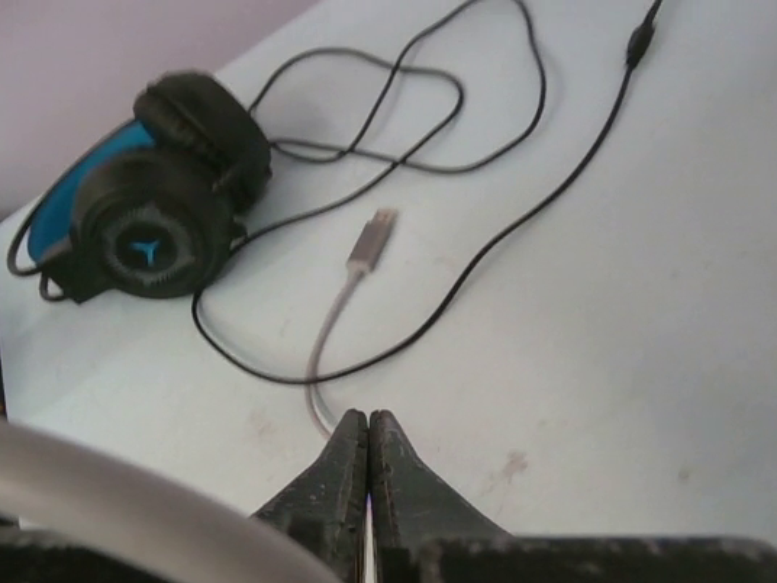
<question>Can you estimate how long the ear cup near <196, 122> is (centimeters)? Answer in a sentence.</question>
<answer>I'd say 9.5cm.</answer>
<question>Let me know the depth of the black-and-blue headphones. Use centimeters. Answer in a sentence.</question>
<answer>It's 37.9cm away.</answer>
